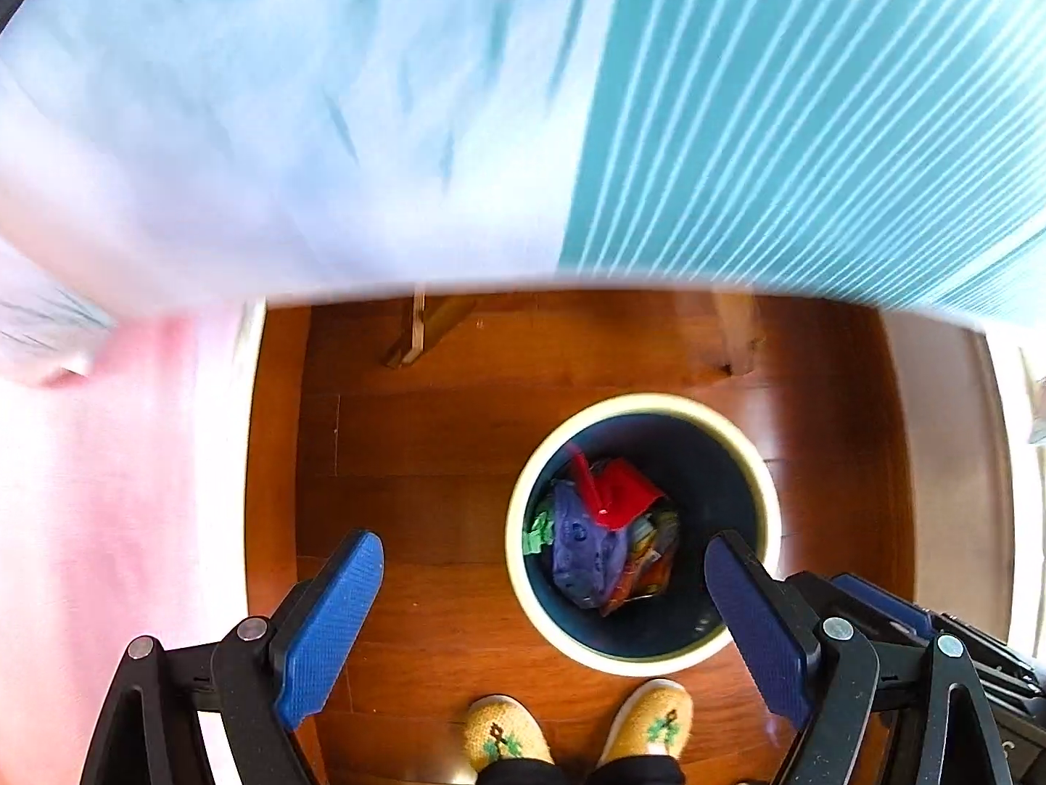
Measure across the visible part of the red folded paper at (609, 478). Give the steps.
True size ~ 7.0 cm
Endpoints: (584, 506), (626, 460)
Size in pixels = sqrt((626 - 584)**2 + (506 - 460)**2) = 62 px
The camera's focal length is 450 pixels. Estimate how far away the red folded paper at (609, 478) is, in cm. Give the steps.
Distance from the camera = focal length * true size / size in pixels = 450 * 7.0 / 62 = 50.8 cm
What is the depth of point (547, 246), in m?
0.074
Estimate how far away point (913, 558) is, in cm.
52.4
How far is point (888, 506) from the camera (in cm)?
59.3
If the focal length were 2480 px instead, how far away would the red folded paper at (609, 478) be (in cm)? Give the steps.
Distance from the camera = focal length * true size / size in pixels = 2480 * 7.0 / 62 = 280.0 cm
